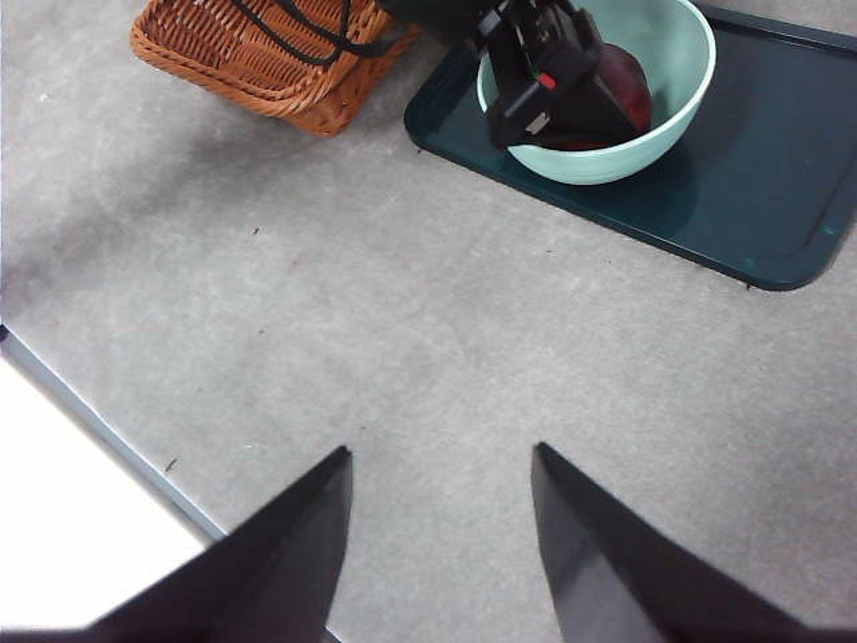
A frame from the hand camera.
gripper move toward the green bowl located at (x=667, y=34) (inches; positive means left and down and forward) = (-5, -4, +10)
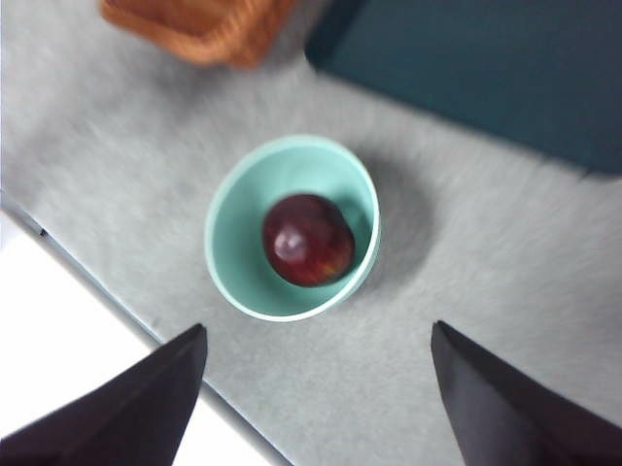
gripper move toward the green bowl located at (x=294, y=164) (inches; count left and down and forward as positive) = (+1, +0, +8)
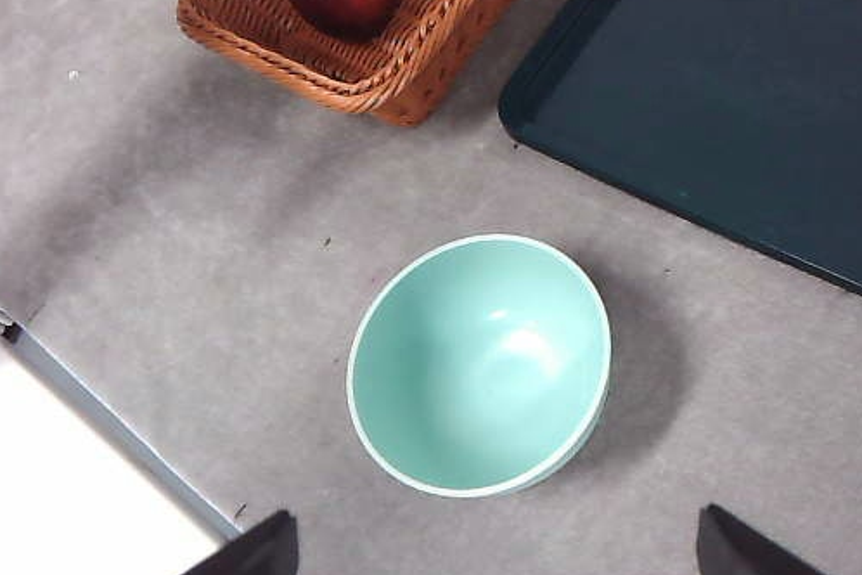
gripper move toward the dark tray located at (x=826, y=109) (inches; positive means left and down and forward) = (-6, -2, +11)
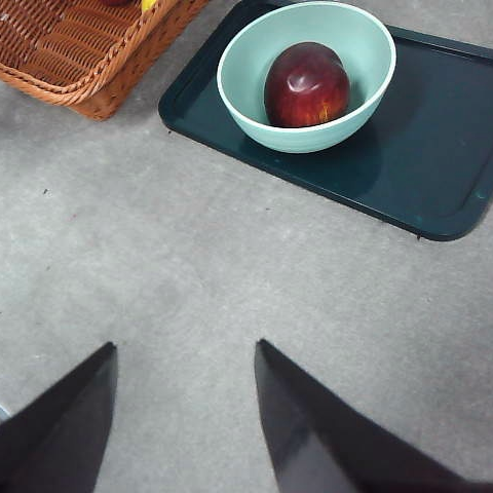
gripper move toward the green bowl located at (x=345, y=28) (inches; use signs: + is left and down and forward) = (-5, -4, +11)
